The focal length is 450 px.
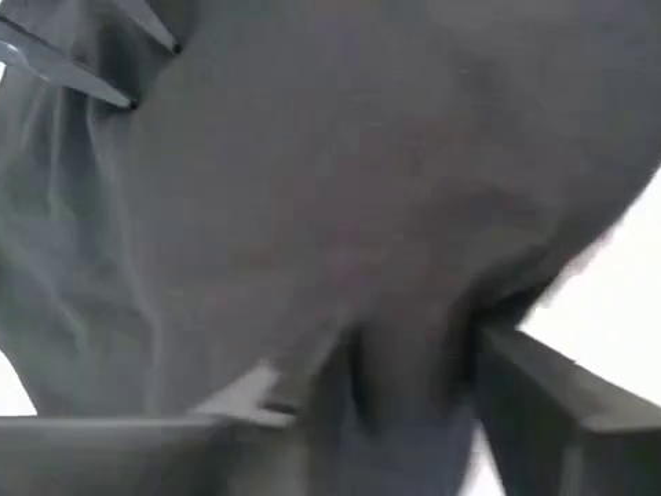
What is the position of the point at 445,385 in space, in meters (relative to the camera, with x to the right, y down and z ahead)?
(0.029, 0.035, 0.111)

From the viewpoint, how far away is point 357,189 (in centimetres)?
13.7

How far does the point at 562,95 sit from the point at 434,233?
0.158ft

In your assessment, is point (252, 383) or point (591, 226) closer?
point (252, 383)

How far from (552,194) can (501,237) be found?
0.017 metres

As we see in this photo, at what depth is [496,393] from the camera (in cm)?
8.1

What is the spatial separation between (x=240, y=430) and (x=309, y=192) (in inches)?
4.48

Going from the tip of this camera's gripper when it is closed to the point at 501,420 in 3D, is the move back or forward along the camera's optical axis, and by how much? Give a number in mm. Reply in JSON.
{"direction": "back", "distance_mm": 29}

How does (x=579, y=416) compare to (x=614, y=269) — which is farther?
(x=614, y=269)

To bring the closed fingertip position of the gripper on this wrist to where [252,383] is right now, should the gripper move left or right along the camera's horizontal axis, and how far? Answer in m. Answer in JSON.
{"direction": "left", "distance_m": 0.030}

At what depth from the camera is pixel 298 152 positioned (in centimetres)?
15.2

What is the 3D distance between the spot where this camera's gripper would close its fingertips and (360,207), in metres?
0.043

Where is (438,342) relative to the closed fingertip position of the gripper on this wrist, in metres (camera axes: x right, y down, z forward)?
(0.009, 0.005, 0.002)

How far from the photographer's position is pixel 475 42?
12.3cm

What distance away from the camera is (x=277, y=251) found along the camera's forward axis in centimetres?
15.1

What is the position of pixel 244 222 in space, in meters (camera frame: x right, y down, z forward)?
(-0.030, -0.009, 0.160)

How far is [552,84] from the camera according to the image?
0.112 meters

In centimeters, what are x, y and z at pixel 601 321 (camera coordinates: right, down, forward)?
(6.9, 1.9, 10.9)

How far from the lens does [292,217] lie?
150 millimetres

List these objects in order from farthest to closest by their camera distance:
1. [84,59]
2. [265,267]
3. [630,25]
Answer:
[84,59], [265,267], [630,25]

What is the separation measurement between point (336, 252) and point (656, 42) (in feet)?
0.325

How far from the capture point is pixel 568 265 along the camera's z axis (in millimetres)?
112

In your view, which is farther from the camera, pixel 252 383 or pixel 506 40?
pixel 506 40

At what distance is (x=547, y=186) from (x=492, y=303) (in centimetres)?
3.3

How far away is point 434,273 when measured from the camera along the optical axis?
11.6 centimetres

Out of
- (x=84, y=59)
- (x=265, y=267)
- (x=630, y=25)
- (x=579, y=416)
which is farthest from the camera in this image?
(x=84, y=59)

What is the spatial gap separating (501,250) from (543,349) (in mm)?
36
